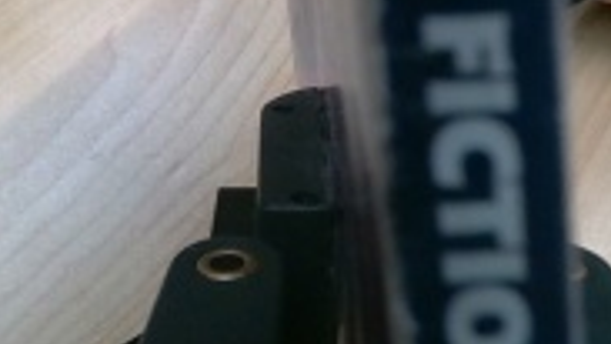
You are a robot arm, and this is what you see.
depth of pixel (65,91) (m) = 0.25
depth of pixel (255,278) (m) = 0.07
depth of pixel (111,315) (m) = 0.22
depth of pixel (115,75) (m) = 0.26
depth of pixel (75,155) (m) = 0.24
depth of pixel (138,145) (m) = 0.25
